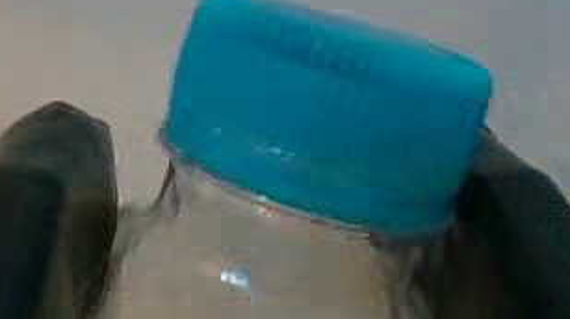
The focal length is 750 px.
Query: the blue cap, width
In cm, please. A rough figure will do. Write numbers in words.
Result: Two centimetres
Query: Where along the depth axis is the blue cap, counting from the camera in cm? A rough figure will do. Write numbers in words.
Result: Seven centimetres
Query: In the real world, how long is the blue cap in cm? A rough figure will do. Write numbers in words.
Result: Three centimetres
